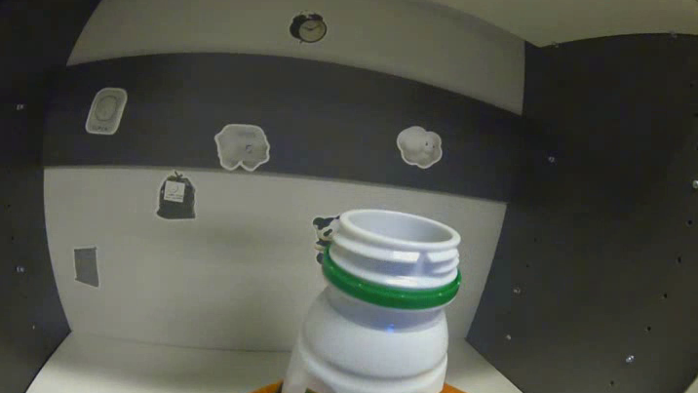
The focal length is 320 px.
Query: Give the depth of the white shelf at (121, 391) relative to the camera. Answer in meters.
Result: 0.171m
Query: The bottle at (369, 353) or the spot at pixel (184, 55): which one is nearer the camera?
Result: The bottle at (369, 353)
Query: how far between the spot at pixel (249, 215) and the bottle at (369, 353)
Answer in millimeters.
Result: 213mm
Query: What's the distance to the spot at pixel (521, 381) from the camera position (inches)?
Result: 9.3in
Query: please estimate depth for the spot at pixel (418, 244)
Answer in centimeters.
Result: 7.5cm
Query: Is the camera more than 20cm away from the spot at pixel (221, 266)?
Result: Yes
